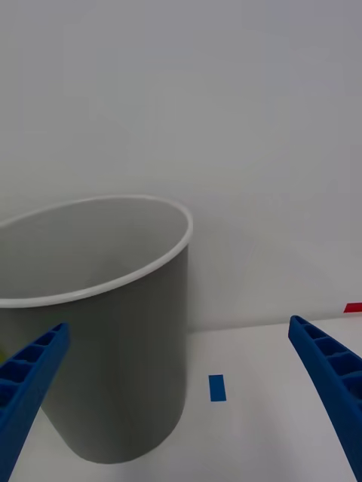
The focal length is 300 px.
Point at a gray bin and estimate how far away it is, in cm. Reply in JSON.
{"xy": [98, 340], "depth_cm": 20.9}
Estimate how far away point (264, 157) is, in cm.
35.2
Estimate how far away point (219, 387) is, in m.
0.371
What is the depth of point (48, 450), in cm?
31.9
